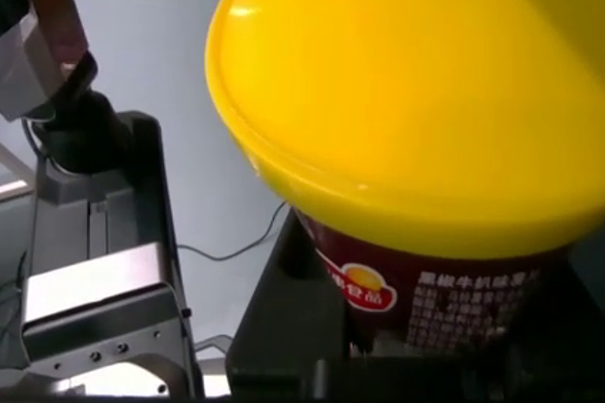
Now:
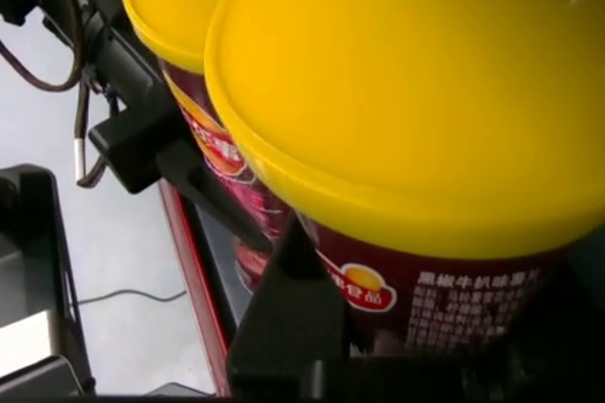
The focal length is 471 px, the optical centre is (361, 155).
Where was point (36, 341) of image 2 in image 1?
[147, 267]
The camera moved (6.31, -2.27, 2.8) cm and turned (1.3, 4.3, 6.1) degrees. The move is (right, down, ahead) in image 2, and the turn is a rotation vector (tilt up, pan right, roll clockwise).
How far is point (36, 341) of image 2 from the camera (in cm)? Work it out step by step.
Same point in image 1: (147, 267)
Lens distortion: small
Corrected for the turn = (147, 267) rotated by (-1.3, -4.3, -6.1) degrees = (116, 308)
Parallax in x = 116 - 36 = 80 px
Pixels from centre = 116 - 361 = -245 px
Depth = (focal length * move right - pixels from centre * move ahead) / parallax = (471 * 6.31 - (-245) * 2.8) / 80 = (2972.01 - (-686)) / 80 = 3658.01 / 80 = 45.7 cm
